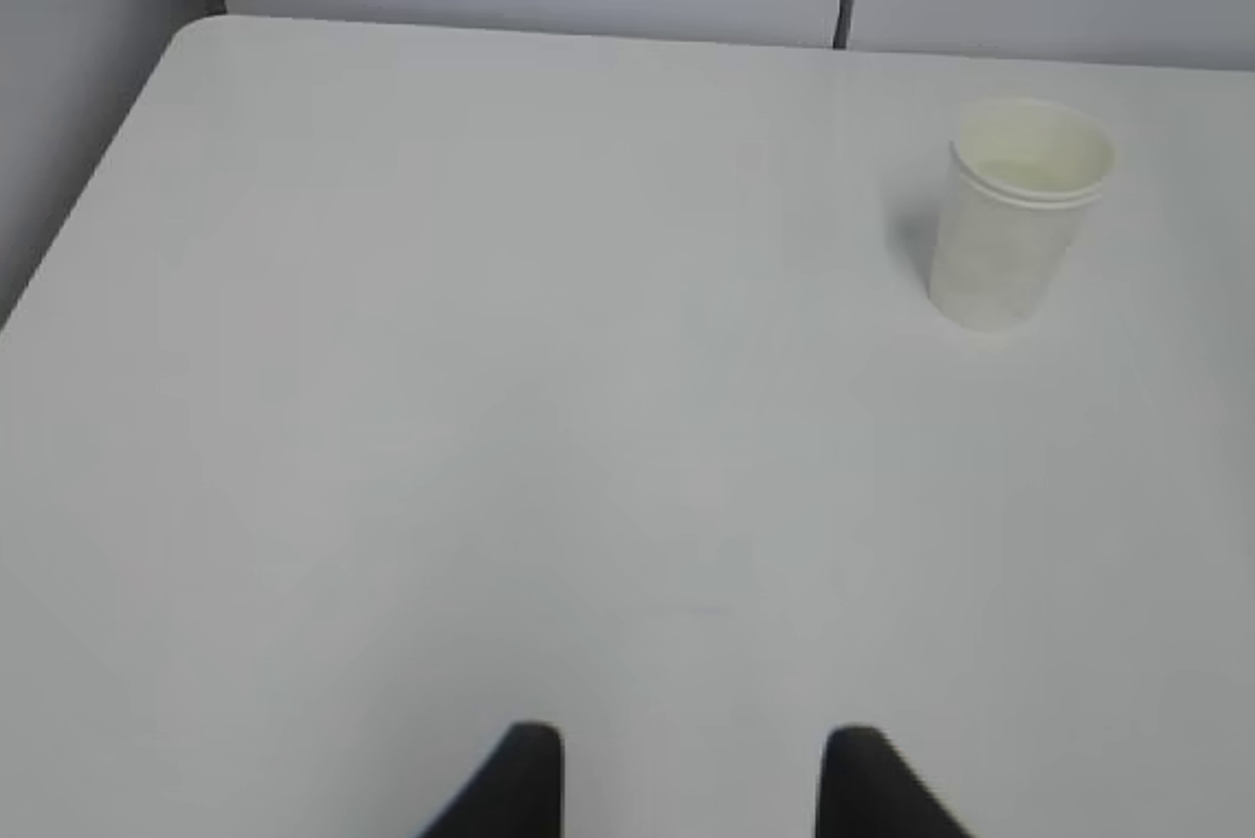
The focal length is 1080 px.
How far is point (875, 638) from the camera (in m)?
0.402
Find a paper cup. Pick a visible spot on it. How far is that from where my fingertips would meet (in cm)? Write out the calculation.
Where the fingertips would meet: at (699, 777), depth ≈ 12.0 cm
Paper cup: at (1034, 159), depth ≈ 49.4 cm
Ahead = object depth - fingertip depth = 49.4 - 12.0 = 37.4 cm
Right of the fingertips ≈ 15.9 cm
Down from the fingertips ≈ -18.3 cm
Straight-line distance = sqrt(ahead^2 + right^2 + down^2) = sqrt(37.4^2 + 15.9^2 + (-18.3)^2) = 44.6 cm
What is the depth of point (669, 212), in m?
0.566
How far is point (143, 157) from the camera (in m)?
0.576
